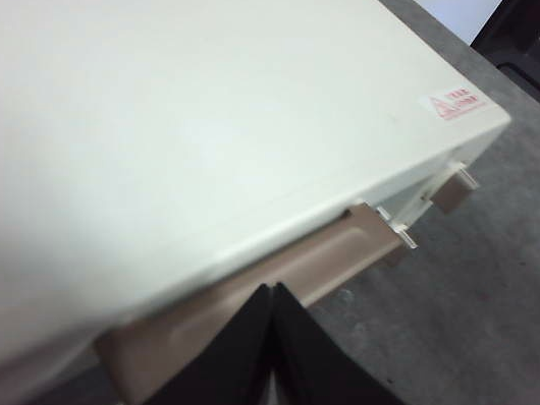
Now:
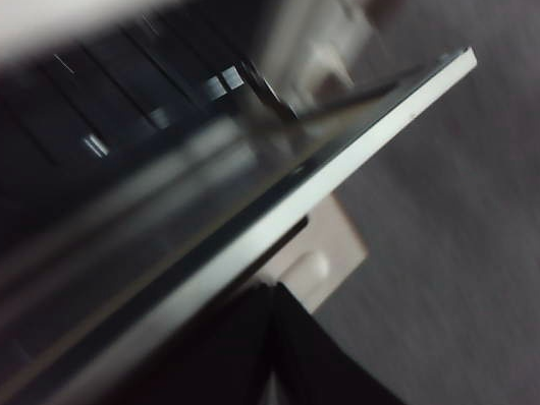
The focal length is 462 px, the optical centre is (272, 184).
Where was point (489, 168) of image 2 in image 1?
[507, 335]
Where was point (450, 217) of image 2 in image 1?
[477, 375]
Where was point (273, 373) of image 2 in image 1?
on the gripper
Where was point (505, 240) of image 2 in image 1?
[523, 403]
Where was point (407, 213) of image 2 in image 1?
[440, 366]
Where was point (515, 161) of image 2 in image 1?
[528, 332]
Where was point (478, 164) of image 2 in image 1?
[498, 330]
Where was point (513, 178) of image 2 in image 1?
[527, 347]
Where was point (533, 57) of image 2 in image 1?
[538, 243]
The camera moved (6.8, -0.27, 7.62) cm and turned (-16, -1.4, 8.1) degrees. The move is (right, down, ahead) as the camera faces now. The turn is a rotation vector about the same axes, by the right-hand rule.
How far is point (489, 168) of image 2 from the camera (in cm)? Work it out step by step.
In image 1: (507, 335)
Lens distortion: small
With the camera's turn undone = (507, 335) rotated by (16, 1.4, -8.1) degrees = (521, 169)
Disparity in x = 521 - 489 = 32 px
Pixels from centre = 521 - 272 = 249 px
Depth = (focal length × move right - pixels from centre × move ahead) / disparity = (462 × 6.8 - 249 × 7.62) / 32 = (3141.6 - 1897.38) / 32 = 1244.22 / 32 = 38.9 cm
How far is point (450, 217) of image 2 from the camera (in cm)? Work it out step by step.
In image 1: (477, 375)
Lens distortion: small
With the camera's turn undone = (477, 375) rotated by (16, 1.4, -8.1) degrees = (492, 209)
Disparity in x = 492 - 450 = 42 px
Pixels from centre = 492 - 272 = 220 px
Depth = (focal length × move right - pixels from centre × move ahead) / disparity = (462 × 6.8 - 220 × 7.62) / 42 = (3141.6 - 1676.4) / 42 = 1465.2 / 42 = 34.9 cm
